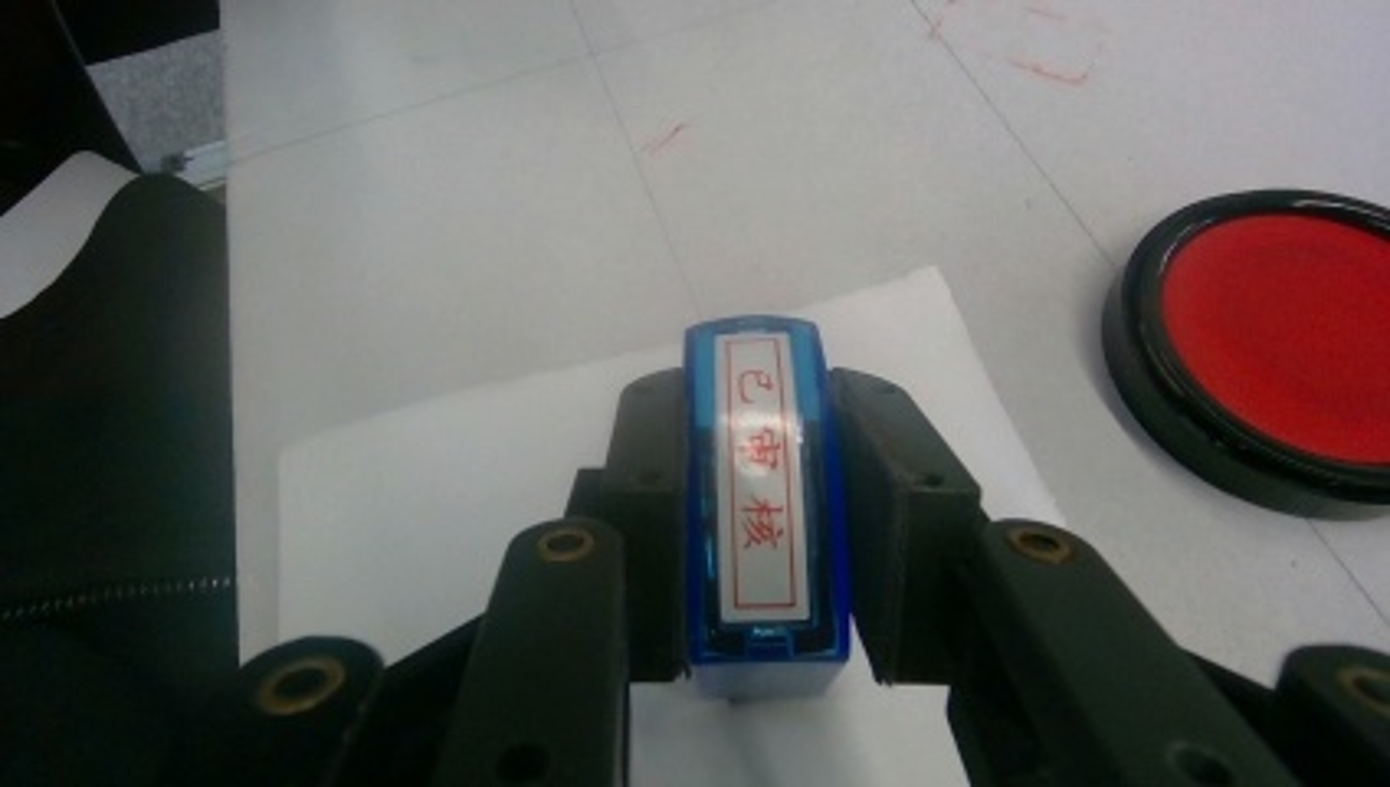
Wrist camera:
Please tell me the depth of the red-lettered white label at (765, 595) as seen from the camera. (Unit: cm) Number only.
8.0
Quick question, how long is the red-lettered white label at (765, 595) (cm)? Number only.
3.7
